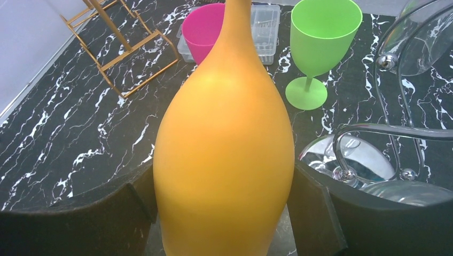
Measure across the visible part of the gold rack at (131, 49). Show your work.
Actual size ≈ 16.2 cm
Edge pixels: (91, 58), (143, 20)
Size in the image = √((143 - 91)² + (58 - 20)²) = 64 px
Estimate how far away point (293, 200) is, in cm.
11.4
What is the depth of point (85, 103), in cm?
51.0
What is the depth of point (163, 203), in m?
0.104
